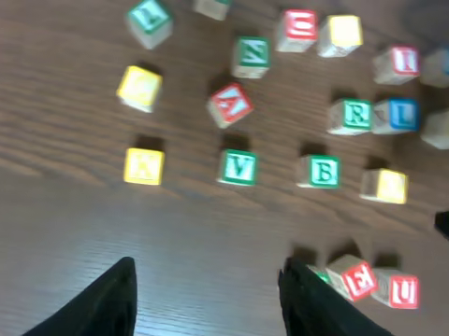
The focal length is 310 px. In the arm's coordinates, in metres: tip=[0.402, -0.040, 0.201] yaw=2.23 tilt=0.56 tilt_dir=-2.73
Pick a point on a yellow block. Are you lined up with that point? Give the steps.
Yellow block: at (144, 160)
Where the gripper would land: (171, 220)
Offset right in the picture ~ -0.026 m
Offset up in the picture ~ 0.054 m
Picture right, in the arm's axes = (cos(yaw), sin(yaw)) = (cos(2.23), sin(2.23)) = (-0.612, 0.790)
Picture up, in the arm's axes = (-sin(yaw), cos(yaw)) = (-0.790, -0.612)
Move = offset right * picture right + offset up * picture up = -0.026 * (-0.612, 0.790) + 0.054 * (-0.790, -0.612) = (-0.027, -0.054) m
Target = tip + move = (0.402, -0.040) + (-0.027, -0.054) = (0.375, -0.094) m
Distance to move = sqrt((-0.027)**2 + (-0.054)**2) = 0.060 m
Lined up (within 0.02 m)? 0.060 >= 0.02, so no
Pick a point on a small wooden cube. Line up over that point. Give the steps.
Small wooden cube: at (149, 19)
Where the gripper would land: (171, 220)
Offset right in the picture ~ -0.026 m
Offset up in the picture ~ 0.184 m
Picture right, in the arm's axes = (cos(yaw), sin(yaw)) = (cos(2.23), sin(2.23)) = (-0.612, 0.790)
Picture up, in the arm's axes = (-sin(yaw), cos(yaw)) = (-0.790, -0.612)
Move = offset right * picture right + offset up * picture up = -0.026 * (-0.612, 0.790) + 0.184 * (-0.790, -0.612) = (-0.129, -0.133) m
Target = tip + move = (0.402, -0.040) + (-0.129, -0.133) = (0.273, -0.173) m
Distance to move = sqrt((-0.129)**2 + (-0.133)**2) = 0.185 m
Lined up already (within 0.02 m)? 0.185 >= 0.02, so no
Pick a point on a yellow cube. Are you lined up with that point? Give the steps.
Yellow cube: at (138, 90)
Where the gripper would land: (171, 220)
Offset right in the picture ~ -0.033 m
Offset up in the picture ~ 0.118 m
Picture right, in the arm's axes = (cos(yaw), sin(yaw)) = (cos(2.23), sin(2.23)) = (-0.612, 0.790)
Picture up, in the arm's axes = (-sin(yaw), cos(yaw)) = (-0.790, -0.612)
Move = offset right * picture right + offset up * picture up = -0.033 * (-0.612, 0.790) + 0.118 * (-0.790, -0.612) = (-0.073, -0.098) m
Target = tip + move = (0.402, -0.040) + (-0.073, -0.098) = (0.329, -0.138) m
Distance to move = sqrt((-0.073)**2 + (-0.098)**2) = 0.122 m
Lined up (within 0.02 m)? 0.122 >= 0.02, so no
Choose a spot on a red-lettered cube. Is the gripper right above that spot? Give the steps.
Red-lettered cube: at (296, 29)
Where the gripper would land: (171, 220)
Offset right in the picture ~ 0.115 m
Offset up in the picture ~ 0.187 m
Picture right, in the arm's axes = (cos(yaw), sin(yaw)) = (cos(2.23), sin(2.23)) = (-0.612, 0.790)
Picture up, in the arm's axes = (-sin(yaw), cos(yaw)) = (-0.790, -0.612)
Move = offset right * picture right + offset up * picture up = 0.115 * (-0.612, 0.790) + 0.187 * (-0.790, -0.612) = (-0.218, -0.024) m
Target = tip + move = (0.402, -0.040) + (-0.218, -0.024) = (0.184, -0.064) m
Distance to move = sqrt((-0.218)**2 + (-0.024)**2) = 0.219 m
Lined up (within 0.02 m)? 0.219 >= 0.02, so no
